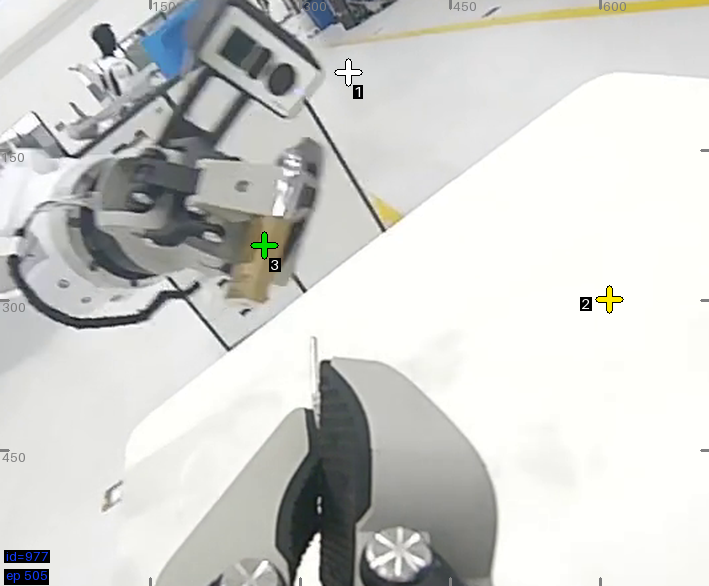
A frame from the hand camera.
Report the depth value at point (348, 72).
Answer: 462.8 cm
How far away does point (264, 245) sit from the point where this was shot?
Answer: 25.2 cm
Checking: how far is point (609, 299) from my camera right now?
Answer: 38.9 cm
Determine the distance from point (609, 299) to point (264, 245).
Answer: 22.8 cm
